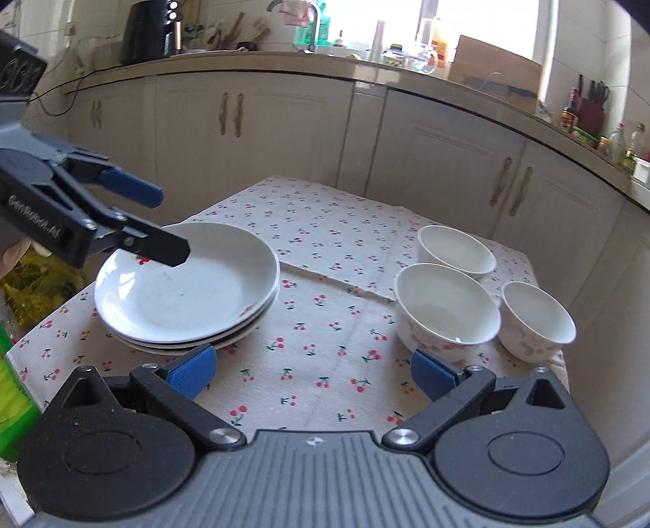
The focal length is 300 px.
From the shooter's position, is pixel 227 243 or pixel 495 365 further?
pixel 227 243

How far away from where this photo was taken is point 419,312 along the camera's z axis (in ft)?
1.022

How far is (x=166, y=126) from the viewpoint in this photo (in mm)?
931

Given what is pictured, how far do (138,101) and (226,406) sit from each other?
1244 mm

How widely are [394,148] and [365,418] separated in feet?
2.299

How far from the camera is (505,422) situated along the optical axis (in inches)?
2.12

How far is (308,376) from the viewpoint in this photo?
9.55 inches

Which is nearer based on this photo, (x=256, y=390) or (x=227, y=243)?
(x=256, y=390)

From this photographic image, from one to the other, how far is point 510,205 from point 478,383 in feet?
2.583

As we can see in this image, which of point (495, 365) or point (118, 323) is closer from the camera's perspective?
point (118, 323)

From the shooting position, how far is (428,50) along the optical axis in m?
0.591

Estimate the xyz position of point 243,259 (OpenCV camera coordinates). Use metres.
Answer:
(-0.078, -0.021, 0.323)

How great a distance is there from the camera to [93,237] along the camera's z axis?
93mm

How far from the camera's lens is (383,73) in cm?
58.8

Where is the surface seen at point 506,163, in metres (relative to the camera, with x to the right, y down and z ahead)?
(0.492, -0.297, 0.622)

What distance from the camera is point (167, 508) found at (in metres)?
0.034

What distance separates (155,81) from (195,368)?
46.95 inches
